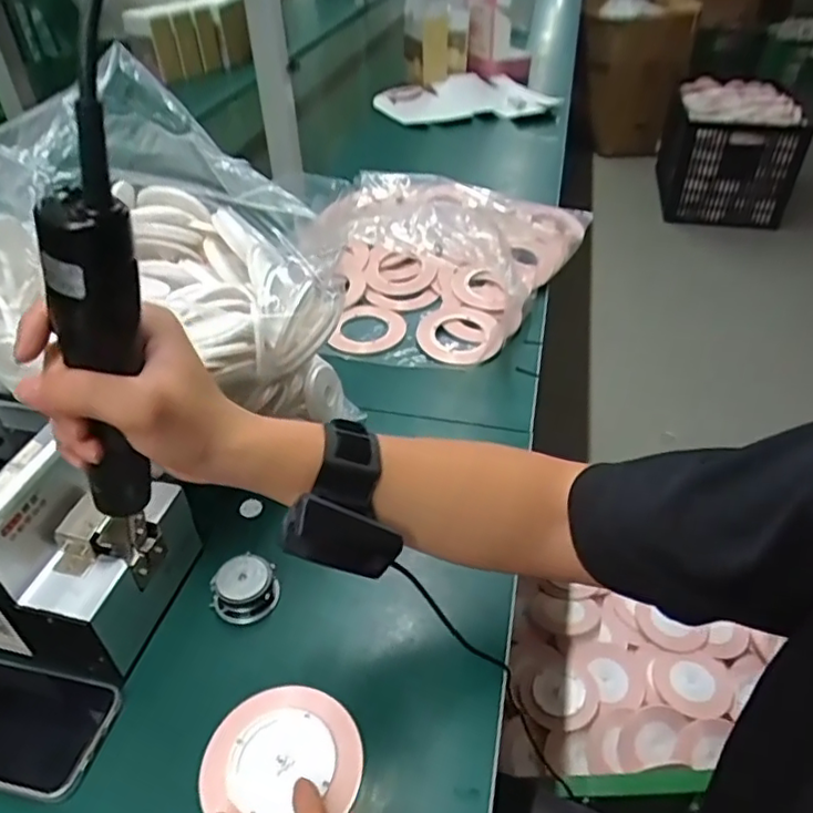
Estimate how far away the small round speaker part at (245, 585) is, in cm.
50.5
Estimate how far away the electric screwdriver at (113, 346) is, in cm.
37.2
